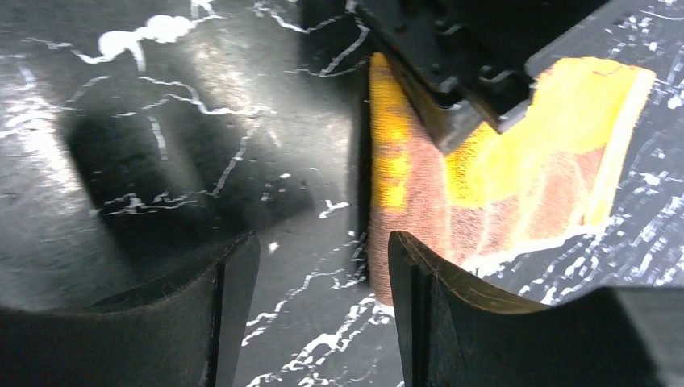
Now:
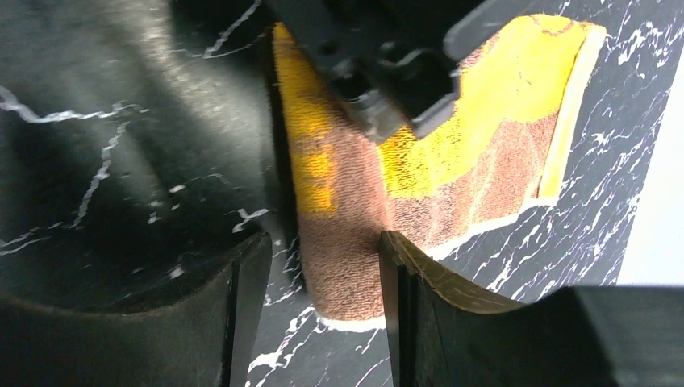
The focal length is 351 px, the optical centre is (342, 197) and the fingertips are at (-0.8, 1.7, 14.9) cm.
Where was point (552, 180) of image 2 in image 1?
[598, 210]
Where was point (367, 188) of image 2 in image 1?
[433, 189]
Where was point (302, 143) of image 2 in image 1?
[384, 148]
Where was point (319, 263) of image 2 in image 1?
[383, 252]
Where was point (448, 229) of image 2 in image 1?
[496, 242]
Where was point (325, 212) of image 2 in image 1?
[395, 207]
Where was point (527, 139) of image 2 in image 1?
[574, 168]
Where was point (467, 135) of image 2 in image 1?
[519, 158]
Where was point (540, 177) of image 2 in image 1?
[586, 206]
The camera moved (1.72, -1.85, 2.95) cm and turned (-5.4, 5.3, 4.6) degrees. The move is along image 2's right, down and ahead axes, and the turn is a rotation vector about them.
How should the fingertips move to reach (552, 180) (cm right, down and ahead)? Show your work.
Same point in image 1: (598, 210)
Lens distortion: small
Corrected for the turn = (598, 210) rotated by (5.4, -5.3, -4.6) degrees = (551, 159)
Shift in y = 159 - 180 = -21 px
Pixels from centre = 159 - 197 = -38 px
Depth = (focal length * move down - pixels from centre * move ahead) / shift = (351 * (-1.85) - (-38) * 2.95) / (-21) = (-649.35 - (-112.1)) / (-21) = -537.25 / (-21) = 25.6 cm
Right of the camera ≈ 15.5 cm
Down from the camera ≈ -1.2 cm
Offset = (right, down, depth) - fingertips = (15.5, -1.2, 25.6) - (-0.8, 1.7, 14.9) = (16.3, -2.9, 10.7) cm
If I closed now, would that point be between the fingertips? no
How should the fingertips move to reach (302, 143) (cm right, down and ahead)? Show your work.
Same point in image 1: (384, 148)
Lens distortion: small
Corrected for the turn = (384, 148) rotated by (5.4, -5.3, -4.6) degrees = (346, 112)
Shift in x = 346 - 302 = 44 px
Pixels from centre = 346 - 342 = 4 px
Depth = (focal length * move right - pixels from centre * move ahead) / shift = (351 * 1.72 - 4 * 2.95) / 44 = (603.72 - 11.8) / 44 = 591.92 / 44 = 13.5 cm
Right of the camera = (x - centre x) * depth / focal length = (302 - 342) * 13.5 / 351 = -1.5 cm
Down from the camera = (y - centre y) * depth / focal length = (143 - 197) * 13.5 / 351 = -2.1 cm
Offset = (right, down, depth) - fingertips = (-1.5, -2.1, 13.5) - (-0.8, 1.7, 14.9) = (-0.7, -3.8, -1.4) cm
If I closed now, would that point be between the fingertips? no
